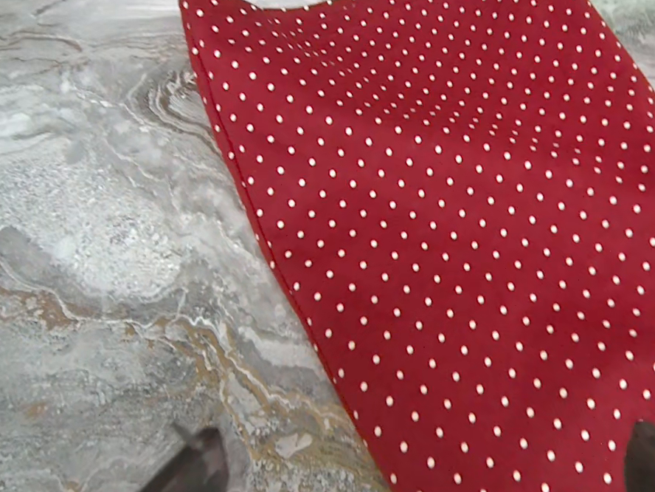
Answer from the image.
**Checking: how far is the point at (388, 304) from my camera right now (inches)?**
Around 10.3 in.

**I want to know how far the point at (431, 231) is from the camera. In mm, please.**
Maybe 269 mm.

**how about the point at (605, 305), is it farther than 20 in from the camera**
no

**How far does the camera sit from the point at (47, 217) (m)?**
Maybe 0.312 m.

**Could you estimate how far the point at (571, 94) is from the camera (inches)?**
It's roughly 11.2 in from the lens.

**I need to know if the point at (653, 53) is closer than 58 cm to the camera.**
yes

